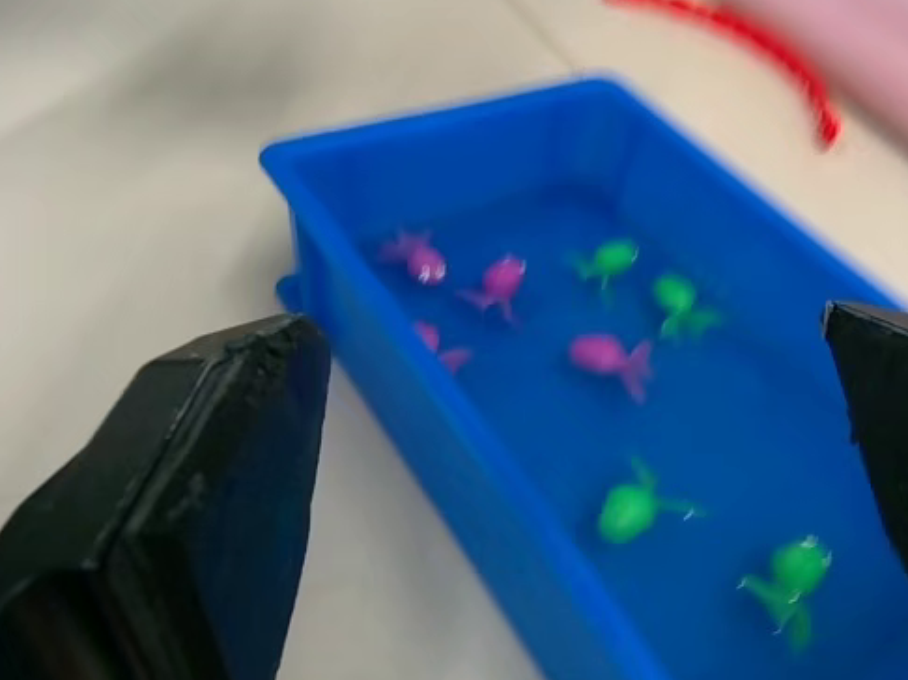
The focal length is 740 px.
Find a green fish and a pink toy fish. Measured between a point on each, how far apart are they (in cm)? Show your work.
Green fish: pixel (800, 565), depth ≈ 24.3 cm
Pink toy fish: pixel (602, 355), depth ≈ 30.7 cm
Offset across the image ≈ 8.9 cm
Depth offset = 30.7 - 24.3 = 6.4 cm
Total distance = sqrt(offset across the image^2 + depth offset^2) = sqrt(8.9^2 + 6.4^2) = 11.0 cm
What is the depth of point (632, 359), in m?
0.315
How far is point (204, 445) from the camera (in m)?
0.063
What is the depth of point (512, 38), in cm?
56.8
